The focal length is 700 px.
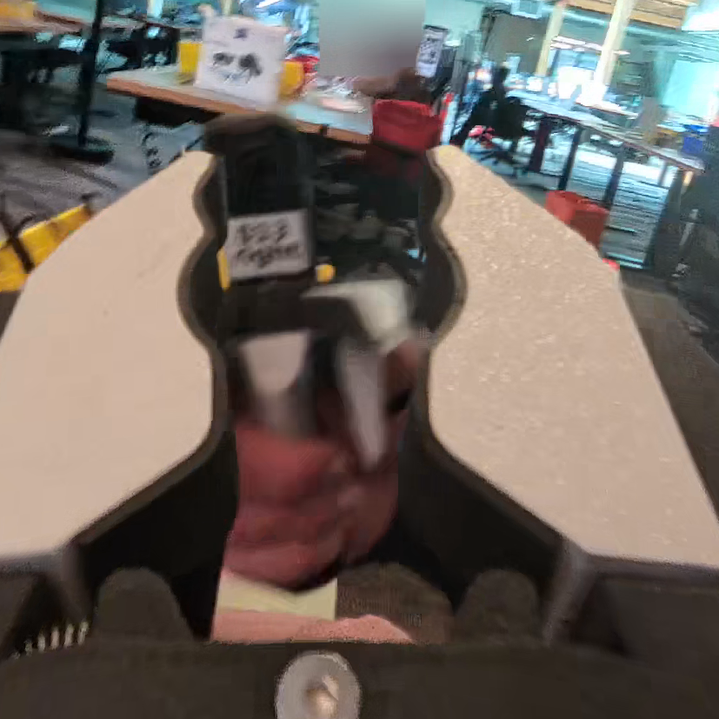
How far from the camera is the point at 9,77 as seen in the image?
3.89 meters

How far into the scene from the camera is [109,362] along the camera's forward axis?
3.21 inches

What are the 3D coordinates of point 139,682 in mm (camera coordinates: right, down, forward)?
(-16, 22, 55)

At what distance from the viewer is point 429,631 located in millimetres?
483

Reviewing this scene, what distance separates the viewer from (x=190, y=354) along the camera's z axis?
0.08 metres

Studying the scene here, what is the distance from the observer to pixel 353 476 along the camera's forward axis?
295 millimetres

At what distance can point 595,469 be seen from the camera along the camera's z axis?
74 mm

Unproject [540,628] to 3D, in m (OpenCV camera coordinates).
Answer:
(0.015, 0.021, 0.066)

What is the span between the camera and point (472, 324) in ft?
0.29

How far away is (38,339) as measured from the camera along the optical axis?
0.274 feet

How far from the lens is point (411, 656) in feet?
0.19
